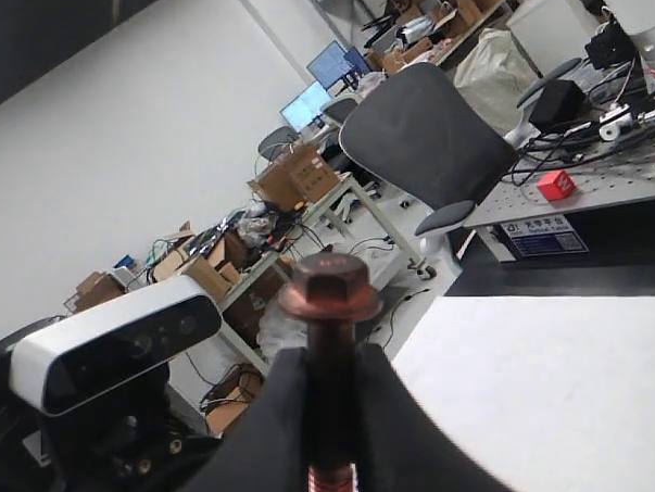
Which of the spot at (128, 136) and the copper bolt at pixel (329, 301) is the camera farther from?
Answer: The spot at (128, 136).
Determine whether the spot at (29, 287) is positioned farther from the camera than the spot at (426, 151). (Y/N)
Answer: Y.
I want to know how far the spot at (597, 403) is from the camera.
Answer: 47 centimeters.
distance from camera to the spot at (214, 260)?
Answer: 155 centimeters.
What distance is there between the copper bolt at pixel (329, 301) and the spot at (140, 370)?
Answer: 13 centimeters.
How far is the spot at (426, 151) to the spot at (29, 287)?
Answer: 179 centimeters.
Looking at this photo, what's the depth of the spot at (460, 65)?
Answer: 246 centimeters.
